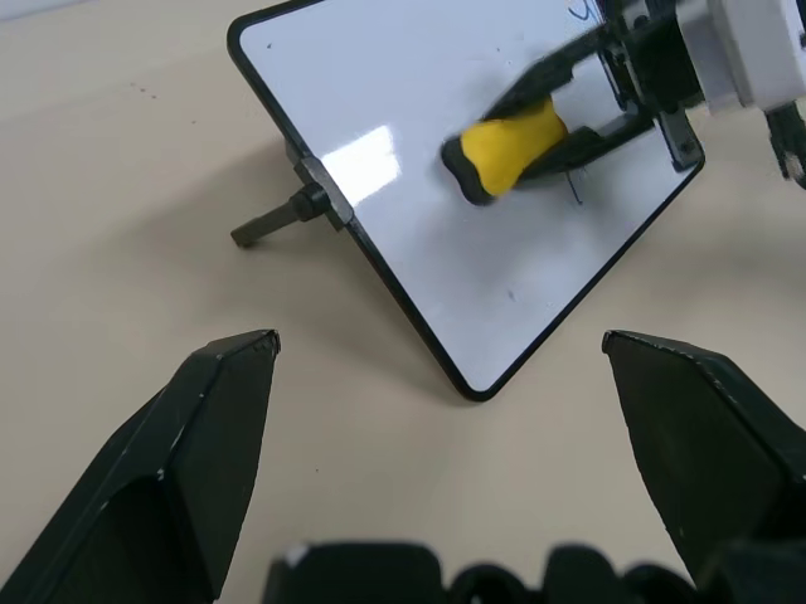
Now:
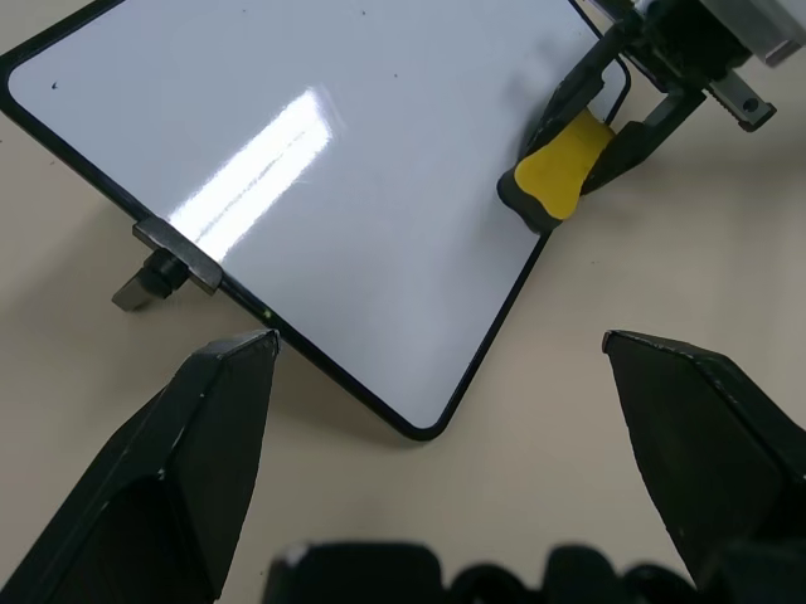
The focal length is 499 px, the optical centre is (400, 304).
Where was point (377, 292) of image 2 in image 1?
[464, 269]
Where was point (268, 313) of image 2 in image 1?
[379, 258]
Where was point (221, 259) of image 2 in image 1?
[353, 206]
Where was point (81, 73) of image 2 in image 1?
[288, 41]
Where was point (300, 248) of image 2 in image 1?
[413, 216]
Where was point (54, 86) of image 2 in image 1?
[270, 45]
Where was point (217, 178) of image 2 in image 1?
[364, 144]
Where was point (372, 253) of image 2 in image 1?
[466, 238]
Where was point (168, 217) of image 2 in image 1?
[323, 162]
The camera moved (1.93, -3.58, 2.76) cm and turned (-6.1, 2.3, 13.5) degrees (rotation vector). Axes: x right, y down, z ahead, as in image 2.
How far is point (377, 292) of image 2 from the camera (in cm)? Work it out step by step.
In image 1: (464, 269)
Lens distortion: small
With the camera's turn undone = (464, 269) rotated by (6.1, -2.3, -13.5) degrees = (428, 204)
Disparity in y = 204 − 292 = -88 px
Pixels from centre = 204 − 304 = -100 px
Depth = (focal length × move down − pixels from centre × move ahead) / disparity = (499 × (-3.58) − (-100) × 2.76) / (-88) = (-1786.42 − (-276)) / (-88) = -1510.42 / (-88) = 17.2 cm
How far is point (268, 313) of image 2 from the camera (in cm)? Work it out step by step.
In image 1: (379, 258)
Lens distortion: small
With the camera's turn undone = (379, 258) rotated by (6.1, -2.3, -13.5) degrees = (342, 213)
Disparity in y = 213 − 313 = -100 px
Pixels from centre = 213 − 304 = -91 px
Depth = (focal length × move down − pixels from centre × move ahead) / disparity = (499 × (-3.58) − (-91) × 2.76) / (-100) = (-1786.42 − (-251.16)) / (-100) = -1535.26 / (-100) = 15.4 cm
